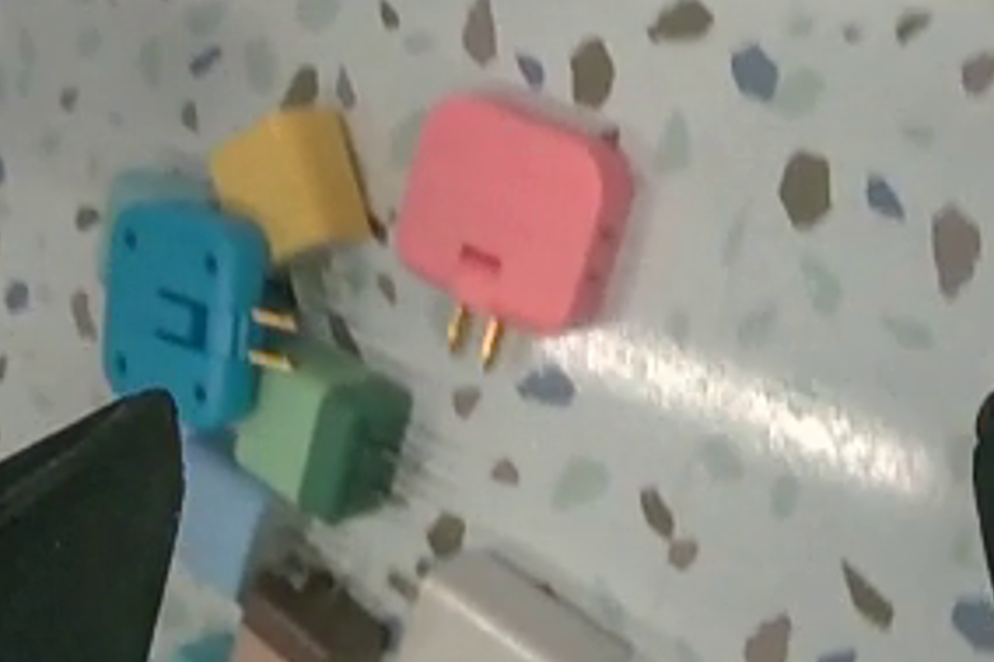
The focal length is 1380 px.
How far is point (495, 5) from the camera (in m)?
0.396
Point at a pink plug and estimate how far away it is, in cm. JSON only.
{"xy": [516, 201], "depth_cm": 37.5}
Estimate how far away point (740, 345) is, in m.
0.359
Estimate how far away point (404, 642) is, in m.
0.389
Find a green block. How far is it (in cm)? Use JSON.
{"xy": [323, 432], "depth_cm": 40.5}
